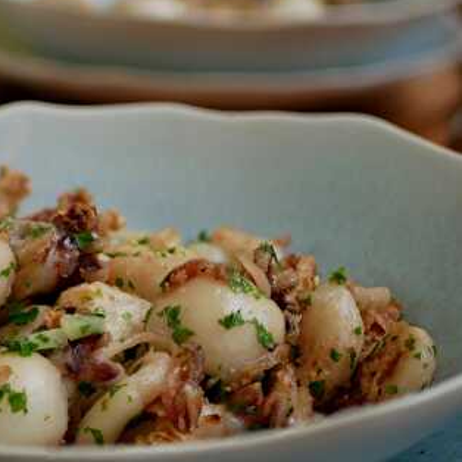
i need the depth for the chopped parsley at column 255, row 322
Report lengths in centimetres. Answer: 43.2
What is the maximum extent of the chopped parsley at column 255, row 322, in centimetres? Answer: 1.4
